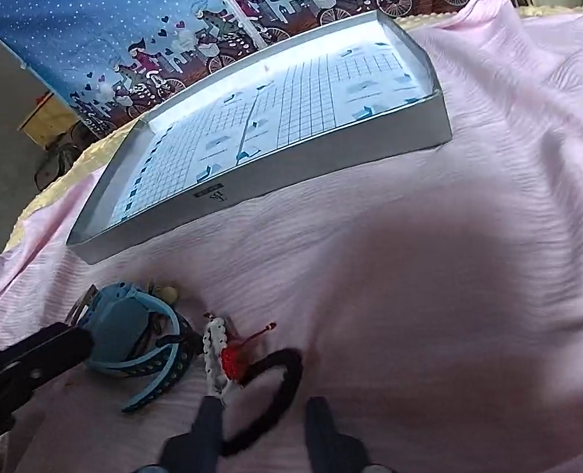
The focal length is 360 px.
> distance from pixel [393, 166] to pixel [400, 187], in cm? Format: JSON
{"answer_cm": 2.2}
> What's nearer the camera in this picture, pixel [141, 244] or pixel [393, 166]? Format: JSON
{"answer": "pixel [393, 166]"}
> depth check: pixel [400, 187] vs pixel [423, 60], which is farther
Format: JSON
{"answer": "pixel [423, 60]"}
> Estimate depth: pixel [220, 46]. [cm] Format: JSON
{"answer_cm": 95.6}
